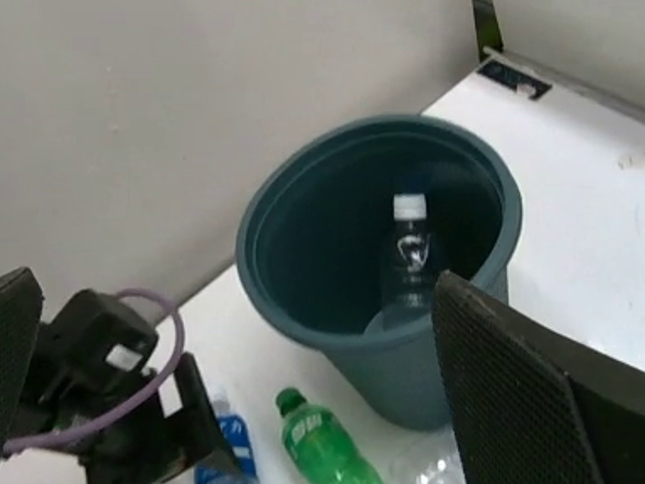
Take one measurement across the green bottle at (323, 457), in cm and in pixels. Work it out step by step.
Real span ≈ 5.8 cm
Endpoints: (300, 473), (350, 439)
Span in the image = sqrt((350 - 300)^2 + (473 - 439)^2) = 60 px
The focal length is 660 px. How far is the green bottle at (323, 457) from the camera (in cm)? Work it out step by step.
Depth = focal length * real span / span in the image = 660 * 5.8 / 60 = 63.8 cm
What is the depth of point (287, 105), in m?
0.85
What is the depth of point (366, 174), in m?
0.63
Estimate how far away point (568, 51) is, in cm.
82.9
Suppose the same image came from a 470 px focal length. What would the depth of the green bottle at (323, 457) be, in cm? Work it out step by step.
Depth = focal length * real span / span in the image = 470 * 5.8 / 60 = 45.4 cm
